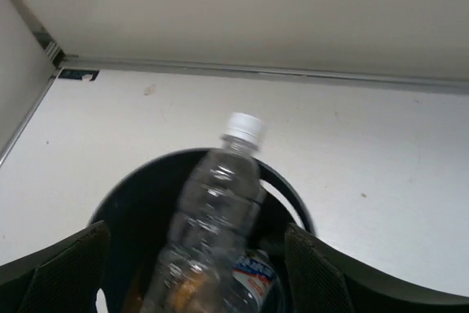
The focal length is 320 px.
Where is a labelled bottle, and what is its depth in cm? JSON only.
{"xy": [222, 194], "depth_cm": 23.7}
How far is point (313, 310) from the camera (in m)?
0.108
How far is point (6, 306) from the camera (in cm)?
7.5
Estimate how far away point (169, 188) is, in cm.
30.5
